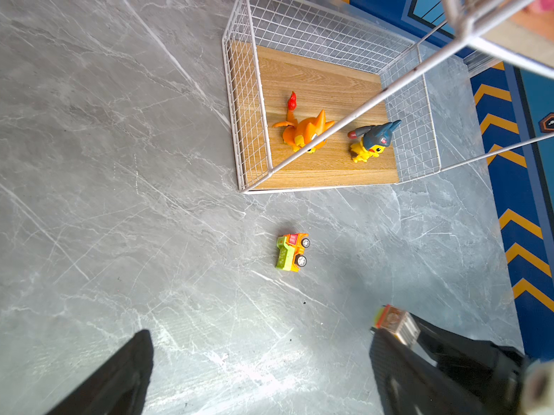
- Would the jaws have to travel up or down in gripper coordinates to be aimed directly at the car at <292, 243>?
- Down
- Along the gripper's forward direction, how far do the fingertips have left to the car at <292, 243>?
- Approx. 7.2 in
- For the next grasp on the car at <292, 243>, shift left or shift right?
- Right
